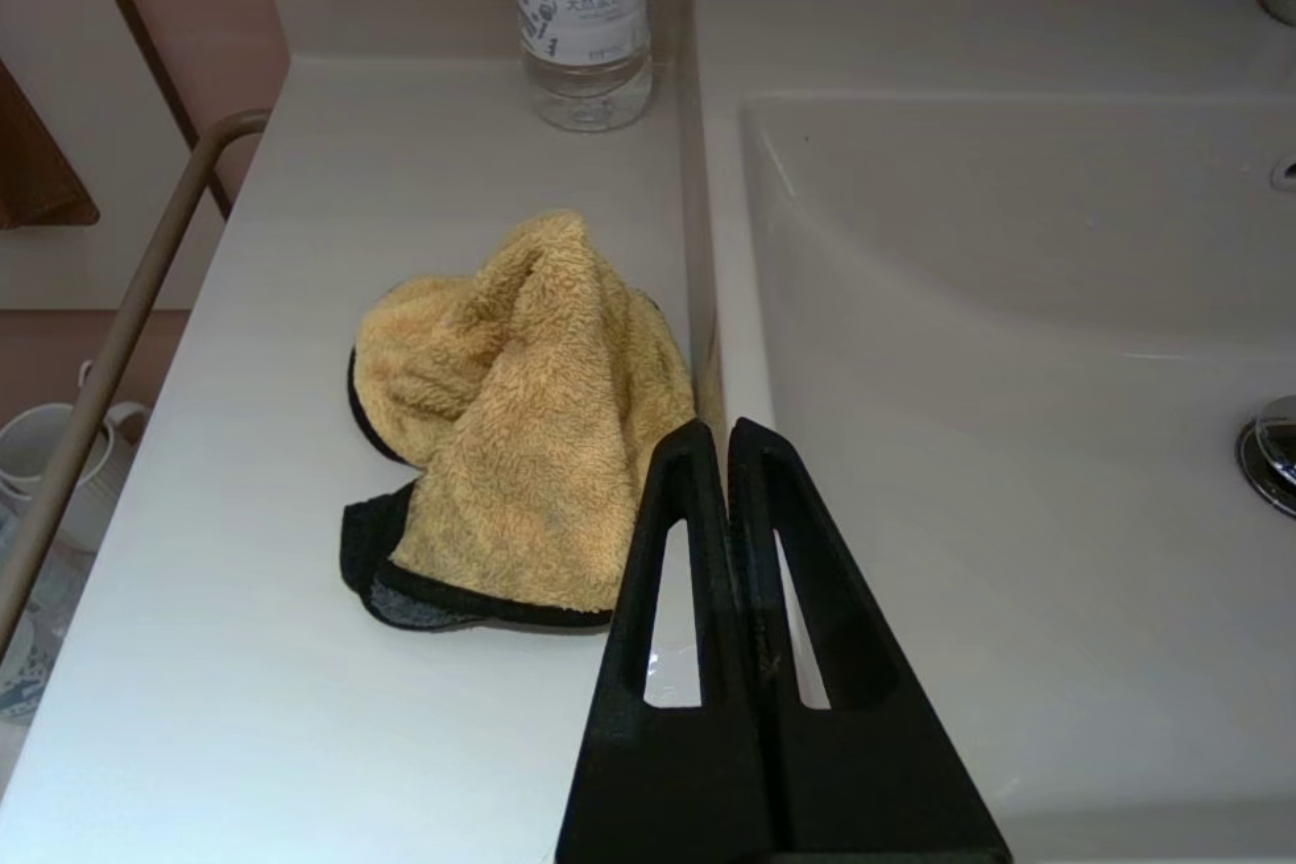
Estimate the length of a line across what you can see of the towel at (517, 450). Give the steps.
Real size ~ 12.6 cm
Endpoints: (511, 621), (526, 222)
Size in pixels = sqrt((526 - 511)**2 + (621 - 222)**2) = 399 px
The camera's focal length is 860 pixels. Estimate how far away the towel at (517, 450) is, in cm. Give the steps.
Depth = focal length * real size / size in pixels = 860 * 12.6 / 399 = 27.2 cm
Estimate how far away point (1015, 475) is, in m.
0.400
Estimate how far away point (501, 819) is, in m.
0.259
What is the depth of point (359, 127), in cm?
47.1
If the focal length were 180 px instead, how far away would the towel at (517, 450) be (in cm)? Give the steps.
Depth = focal length * real size / size in pixels = 180 * 12.6 / 399 = 5.7 cm
